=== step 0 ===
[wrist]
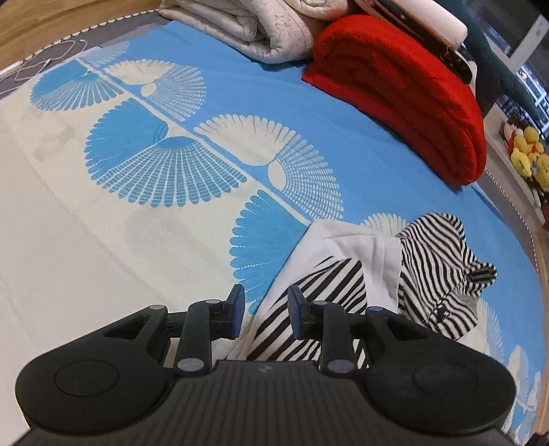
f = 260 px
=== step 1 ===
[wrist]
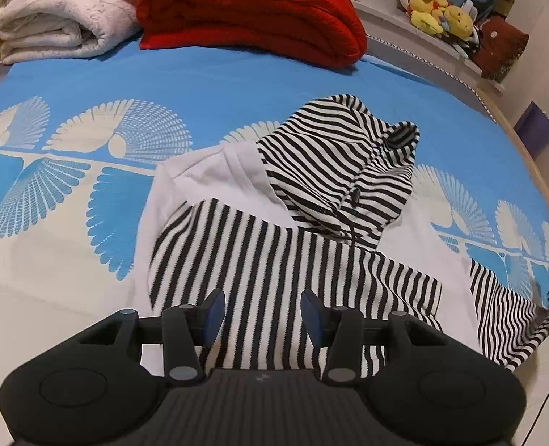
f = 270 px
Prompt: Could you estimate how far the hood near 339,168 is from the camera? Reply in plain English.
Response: The distance between the lens and the hood near 339,168 is 0.386 m.

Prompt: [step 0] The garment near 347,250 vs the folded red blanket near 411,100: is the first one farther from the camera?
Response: No

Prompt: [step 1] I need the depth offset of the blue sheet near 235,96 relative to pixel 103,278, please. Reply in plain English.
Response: Relative to the camera, the blue sheet near 235,96 is deeper than pixel 103,278 by 0.208 m.

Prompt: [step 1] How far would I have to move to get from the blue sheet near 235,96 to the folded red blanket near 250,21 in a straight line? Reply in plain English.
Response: The blue sheet near 235,96 and the folded red blanket near 250,21 sit about 0.237 m from each other.

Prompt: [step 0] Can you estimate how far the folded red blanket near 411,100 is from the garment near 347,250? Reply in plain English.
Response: The folded red blanket near 411,100 lies at a distance from the garment near 347,250 of about 0.440 m.

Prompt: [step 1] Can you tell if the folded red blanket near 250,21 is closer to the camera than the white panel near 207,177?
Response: No

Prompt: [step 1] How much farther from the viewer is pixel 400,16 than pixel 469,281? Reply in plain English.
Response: The distance from the camera to pixel 400,16 exceeds that to pixel 469,281 by 0.498 m.

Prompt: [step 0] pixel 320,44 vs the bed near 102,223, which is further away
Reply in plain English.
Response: In terms of distance to the camera, between pixel 320,44 and the bed near 102,223 the larger belongs to pixel 320,44.

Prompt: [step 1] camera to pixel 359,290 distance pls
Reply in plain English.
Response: Looking through the camera, pixel 359,290 is about 0.305 m away.

